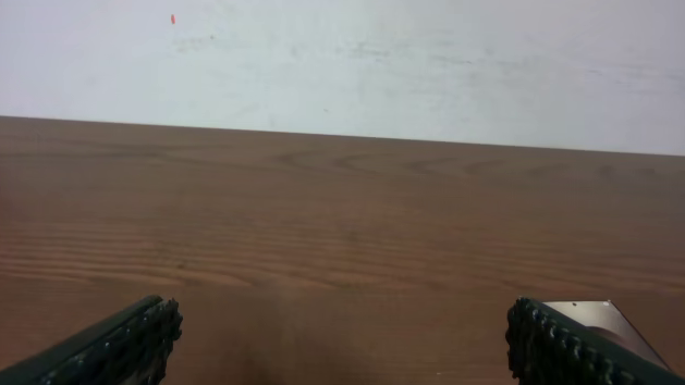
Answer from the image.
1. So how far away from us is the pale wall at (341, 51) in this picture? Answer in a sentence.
I'd say 21.8 inches.
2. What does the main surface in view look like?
It is a brown surface with a visible wood grain.
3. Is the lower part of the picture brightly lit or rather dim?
The lower part of the picture is rather dim.
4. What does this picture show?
Two black, textured gripper fingers reach in over a mostly bare brown wood-grain surface, with a silvery metallic object partly visible at the lower right and a pale, marked area behind.
